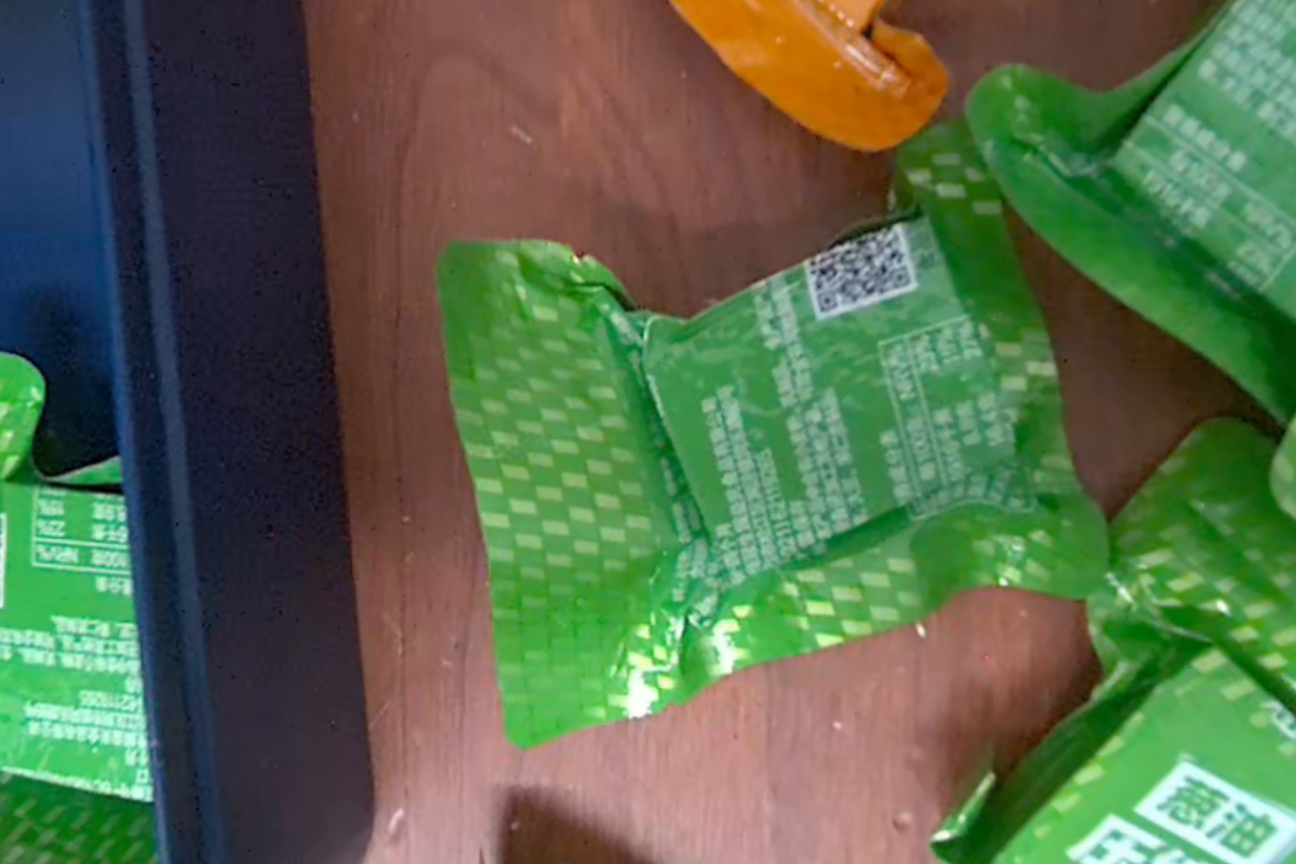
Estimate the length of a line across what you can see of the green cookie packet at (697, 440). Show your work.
Real size ~ 7.8 cm
Edges: (479, 499), (1049, 345)
Apparent size = sqrt((1049 - 479)**2 + (499 - 345)**2) = 590 px
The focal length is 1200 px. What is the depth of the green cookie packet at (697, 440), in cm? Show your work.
Depth = focal length * real size / apparent size = 1200 * 7.8 / 590 = 15.9 cm
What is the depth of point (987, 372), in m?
0.15
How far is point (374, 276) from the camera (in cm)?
18.3
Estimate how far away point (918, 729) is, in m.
0.17
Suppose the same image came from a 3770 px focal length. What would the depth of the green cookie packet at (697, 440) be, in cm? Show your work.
Depth = focal length * real size / apparent size = 3770 * 7.8 / 590 = 49.8 cm
